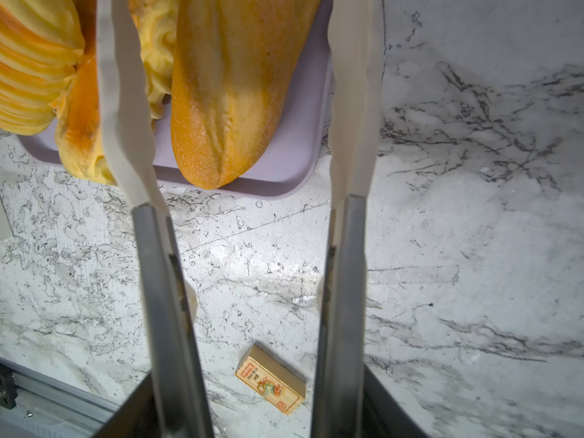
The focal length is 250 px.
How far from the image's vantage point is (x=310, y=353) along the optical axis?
8.80 inches

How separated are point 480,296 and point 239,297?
179mm

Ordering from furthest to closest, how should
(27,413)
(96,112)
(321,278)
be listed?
(27,413) > (321,278) > (96,112)

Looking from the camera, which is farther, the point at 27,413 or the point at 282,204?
the point at 27,413

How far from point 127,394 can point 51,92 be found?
0.317 m

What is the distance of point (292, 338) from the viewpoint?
22.2 cm

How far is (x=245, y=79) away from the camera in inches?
4.71

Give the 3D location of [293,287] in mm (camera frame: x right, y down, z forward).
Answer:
(0, 53, 207)

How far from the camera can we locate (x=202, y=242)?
8.16 inches

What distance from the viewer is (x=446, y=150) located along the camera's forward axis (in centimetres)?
16.4

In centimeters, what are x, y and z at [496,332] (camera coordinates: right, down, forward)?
(14.2, 7.4, 19.4)

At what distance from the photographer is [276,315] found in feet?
0.714

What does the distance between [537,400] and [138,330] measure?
343 millimetres

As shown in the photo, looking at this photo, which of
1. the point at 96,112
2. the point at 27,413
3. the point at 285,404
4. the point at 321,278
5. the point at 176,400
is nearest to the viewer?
the point at 176,400

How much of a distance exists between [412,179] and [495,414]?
0.186 metres

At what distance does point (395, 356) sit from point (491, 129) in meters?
0.165

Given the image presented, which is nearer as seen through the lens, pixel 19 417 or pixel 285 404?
pixel 285 404

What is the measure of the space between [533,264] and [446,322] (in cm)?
6.3

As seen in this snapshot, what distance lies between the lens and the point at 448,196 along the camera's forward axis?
0.564ft

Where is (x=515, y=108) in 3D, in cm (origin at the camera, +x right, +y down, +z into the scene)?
(12.5, -5.9, 15.4)

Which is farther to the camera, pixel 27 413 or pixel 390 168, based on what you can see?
pixel 27 413

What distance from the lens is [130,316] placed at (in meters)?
0.245

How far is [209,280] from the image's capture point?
0.713 ft
